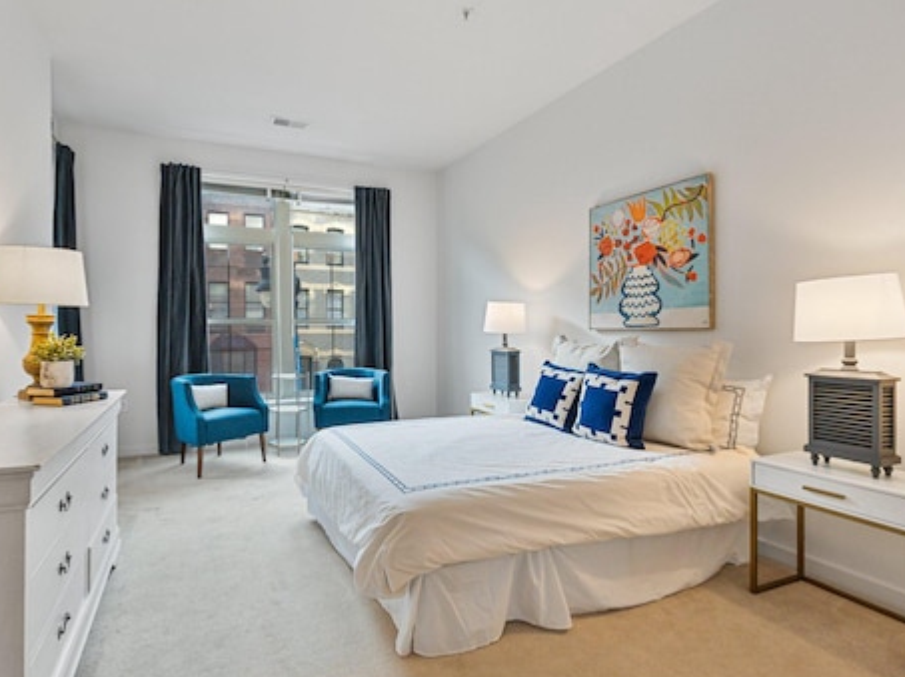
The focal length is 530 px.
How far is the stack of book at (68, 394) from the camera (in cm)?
226.3
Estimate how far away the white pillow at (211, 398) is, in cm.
449.2
